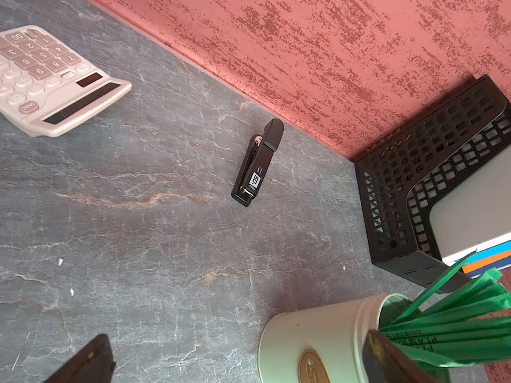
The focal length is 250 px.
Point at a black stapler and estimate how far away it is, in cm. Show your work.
Position in the image: (263, 144)
Edges: (239, 201), (275, 118)
Apparent size = √((275 − 239)² + (201 − 118)²) = 90 px
Physical size ≈ 14.6 cm
Distance = focal length × physical size ÷ apparent size = 250 × 14.6 ÷ 90 = 40.6 cm
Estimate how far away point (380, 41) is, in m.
0.44
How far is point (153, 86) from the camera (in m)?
0.39
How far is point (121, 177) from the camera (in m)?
0.30
